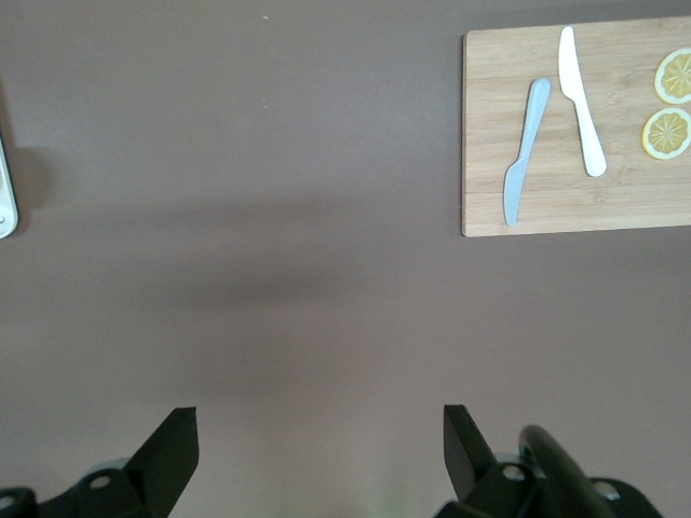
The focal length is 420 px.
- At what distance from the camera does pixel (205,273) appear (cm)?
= 55.2
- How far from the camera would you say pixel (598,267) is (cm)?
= 54.9
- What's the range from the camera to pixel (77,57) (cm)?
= 48.9
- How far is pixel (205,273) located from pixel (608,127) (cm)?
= 53.6
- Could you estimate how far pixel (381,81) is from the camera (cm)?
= 49.5
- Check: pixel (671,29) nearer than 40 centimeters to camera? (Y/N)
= N.
